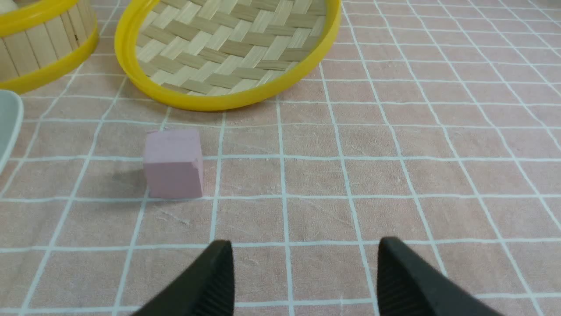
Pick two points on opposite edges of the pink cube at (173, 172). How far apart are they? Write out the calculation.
Actual span ~ 4.7 cm
Edge pixels: (171, 129), (175, 198)
Span in the image = sqrt((175 - 171)**2 + (198 - 129)**2) = 69 px
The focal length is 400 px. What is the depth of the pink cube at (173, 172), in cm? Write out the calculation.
Depth = focal length * actual span / span in the image = 400 * 4.7 / 69 = 27.2 cm
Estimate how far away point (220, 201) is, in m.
0.276
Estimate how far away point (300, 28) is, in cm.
38.4
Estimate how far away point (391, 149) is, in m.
0.326
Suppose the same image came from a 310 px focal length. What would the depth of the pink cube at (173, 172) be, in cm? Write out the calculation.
Depth = focal length * actual span / span in the image = 310 * 4.7 / 69 = 21.1 cm
